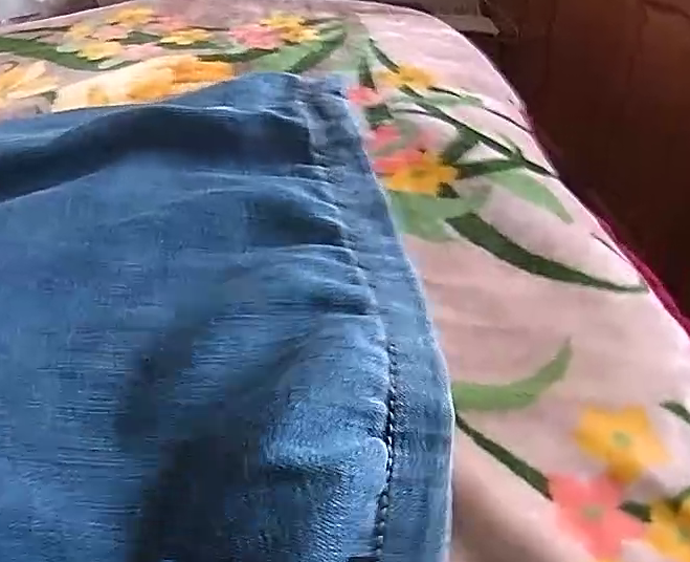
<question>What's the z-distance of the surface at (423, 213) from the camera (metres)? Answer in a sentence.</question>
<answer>The camera is separated from the surface at (423, 213) by 0.682 meters.</answer>
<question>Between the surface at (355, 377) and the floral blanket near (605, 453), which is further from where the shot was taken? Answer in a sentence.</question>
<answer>Given the floral blanket near (605, 453) and the surface at (355, 377), the farther one from the lens is the floral blanket near (605, 453).</answer>
